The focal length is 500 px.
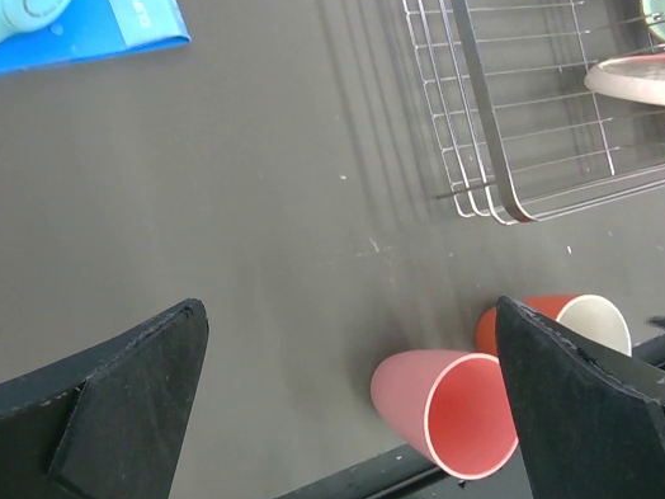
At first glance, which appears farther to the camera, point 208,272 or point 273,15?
point 273,15

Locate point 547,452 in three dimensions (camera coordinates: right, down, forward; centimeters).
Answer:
(4.8, 4.5, 10.8)

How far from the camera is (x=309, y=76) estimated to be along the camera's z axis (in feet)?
1.314

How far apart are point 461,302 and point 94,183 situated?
0.308 metres

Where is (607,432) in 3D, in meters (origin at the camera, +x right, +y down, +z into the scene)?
(0.047, 0.031, 0.082)

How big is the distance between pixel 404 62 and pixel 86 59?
25.2 centimetres

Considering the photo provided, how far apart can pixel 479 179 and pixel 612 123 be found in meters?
0.193

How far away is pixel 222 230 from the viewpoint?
0.368 m

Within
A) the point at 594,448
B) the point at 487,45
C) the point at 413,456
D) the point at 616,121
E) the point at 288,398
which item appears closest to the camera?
the point at 594,448

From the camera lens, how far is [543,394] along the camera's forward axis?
0.358 feet

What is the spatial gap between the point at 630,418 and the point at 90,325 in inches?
13.03

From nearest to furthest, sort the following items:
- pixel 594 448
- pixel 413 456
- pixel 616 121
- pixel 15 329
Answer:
pixel 594 448 < pixel 15 329 < pixel 413 456 < pixel 616 121

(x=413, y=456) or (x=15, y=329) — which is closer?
(x=15, y=329)

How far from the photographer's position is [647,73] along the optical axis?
0.398 m

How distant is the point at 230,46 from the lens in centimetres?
37.9

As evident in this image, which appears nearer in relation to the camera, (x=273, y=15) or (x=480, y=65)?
(x=480, y=65)

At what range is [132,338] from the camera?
111 mm

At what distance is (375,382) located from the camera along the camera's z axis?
1.294 feet

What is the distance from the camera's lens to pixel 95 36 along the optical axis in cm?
33.5

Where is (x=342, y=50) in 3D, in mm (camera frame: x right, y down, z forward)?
(8, -167, 413)

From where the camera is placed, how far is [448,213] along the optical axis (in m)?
0.440

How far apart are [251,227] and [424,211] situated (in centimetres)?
15.2

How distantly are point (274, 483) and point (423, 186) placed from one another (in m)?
0.268
